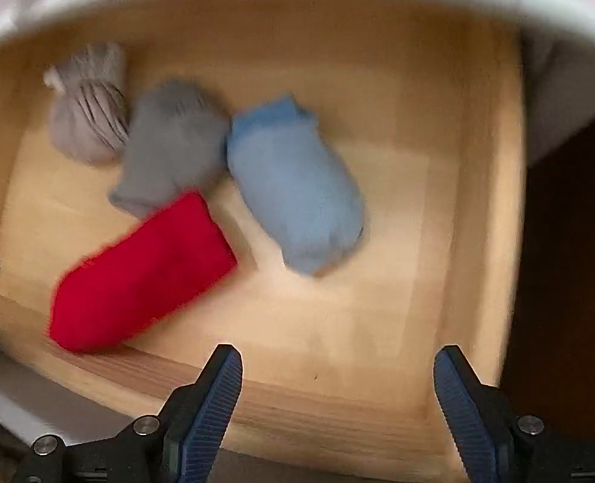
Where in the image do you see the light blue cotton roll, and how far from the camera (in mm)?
(297, 185), 179 mm

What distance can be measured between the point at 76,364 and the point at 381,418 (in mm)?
176

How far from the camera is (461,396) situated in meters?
0.082

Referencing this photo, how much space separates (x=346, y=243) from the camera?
7.27 inches

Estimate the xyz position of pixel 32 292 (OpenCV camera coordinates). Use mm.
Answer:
(-224, 39, 251)

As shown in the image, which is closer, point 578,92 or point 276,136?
point 578,92

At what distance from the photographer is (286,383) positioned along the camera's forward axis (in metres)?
0.208

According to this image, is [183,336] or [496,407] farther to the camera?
[183,336]

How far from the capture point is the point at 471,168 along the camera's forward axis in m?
0.182

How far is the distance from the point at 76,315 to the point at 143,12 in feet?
0.850

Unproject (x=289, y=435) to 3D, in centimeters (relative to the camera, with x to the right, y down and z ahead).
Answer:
(-0.5, 8.9, 15.6)

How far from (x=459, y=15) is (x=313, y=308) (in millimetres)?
230

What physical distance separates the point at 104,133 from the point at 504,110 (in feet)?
0.767

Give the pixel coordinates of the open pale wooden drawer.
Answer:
(459,221)

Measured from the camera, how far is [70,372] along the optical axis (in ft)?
0.570

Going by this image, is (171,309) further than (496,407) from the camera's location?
Yes

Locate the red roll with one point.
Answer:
(146, 275)

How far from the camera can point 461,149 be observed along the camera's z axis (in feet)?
0.676

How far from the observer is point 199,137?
205mm

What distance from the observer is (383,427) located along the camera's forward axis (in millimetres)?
174
